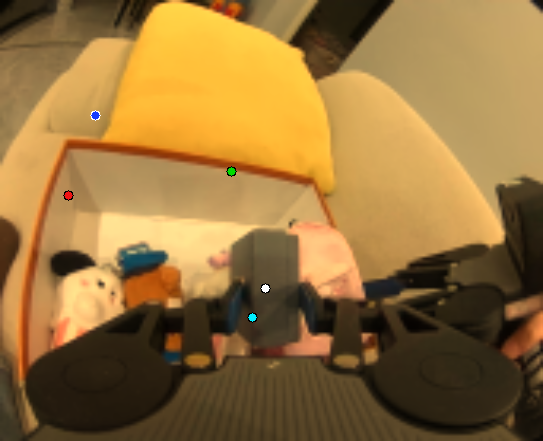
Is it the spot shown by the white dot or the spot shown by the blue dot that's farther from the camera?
The spot shown by the blue dot.
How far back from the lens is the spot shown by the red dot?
19.4cm.
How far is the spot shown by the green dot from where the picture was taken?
26.5cm.
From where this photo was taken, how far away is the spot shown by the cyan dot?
12.8cm.
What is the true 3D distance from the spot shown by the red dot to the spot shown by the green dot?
18.4cm.
